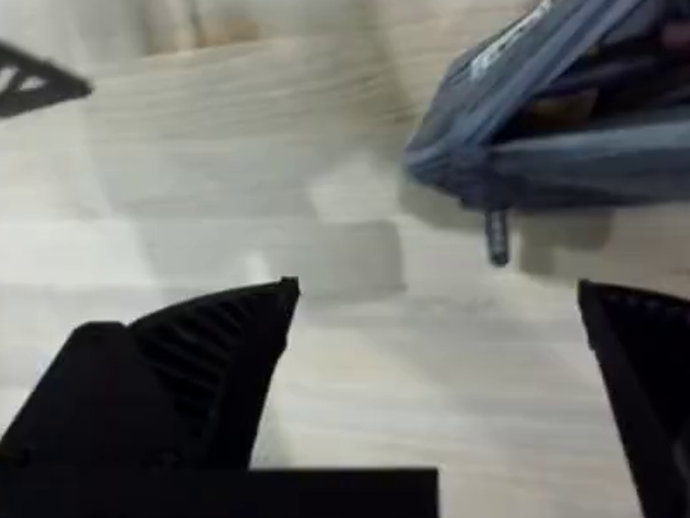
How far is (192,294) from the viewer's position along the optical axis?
41.1 cm

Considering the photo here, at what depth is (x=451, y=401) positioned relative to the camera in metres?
0.351

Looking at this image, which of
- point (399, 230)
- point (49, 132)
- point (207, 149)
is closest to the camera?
point (399, 230)

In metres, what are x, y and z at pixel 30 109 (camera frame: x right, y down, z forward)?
(-0.089, -0.043, 0.194)

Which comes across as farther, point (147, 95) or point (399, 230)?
point (147, 95)

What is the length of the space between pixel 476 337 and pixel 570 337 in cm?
4.9

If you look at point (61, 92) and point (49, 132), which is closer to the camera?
point (61, 92)

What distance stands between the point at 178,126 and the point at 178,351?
236 mm

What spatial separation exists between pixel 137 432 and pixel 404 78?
214 millimetres

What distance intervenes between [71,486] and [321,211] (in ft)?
0.792

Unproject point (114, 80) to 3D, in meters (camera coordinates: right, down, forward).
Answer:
(-0.128, -0.101, 0.372)

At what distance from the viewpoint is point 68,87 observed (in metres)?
0.199

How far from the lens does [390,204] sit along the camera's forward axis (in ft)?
1.049

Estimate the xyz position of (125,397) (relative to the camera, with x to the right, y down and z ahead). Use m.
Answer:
(-0.042, 0.027, 0.131)

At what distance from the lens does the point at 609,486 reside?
325 mm

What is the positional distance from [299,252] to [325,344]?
0.058 meters

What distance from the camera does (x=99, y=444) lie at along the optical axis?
0.394 feet

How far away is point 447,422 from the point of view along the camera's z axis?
0.359 meters

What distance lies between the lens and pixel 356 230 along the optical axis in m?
0.336

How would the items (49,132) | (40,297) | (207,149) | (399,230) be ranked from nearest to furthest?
(399,230), (207,149), (49,132), (40,297)

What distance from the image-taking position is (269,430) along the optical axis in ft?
1.408

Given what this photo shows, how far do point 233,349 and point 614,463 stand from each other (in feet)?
0.817

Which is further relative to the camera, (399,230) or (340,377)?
(340,377)
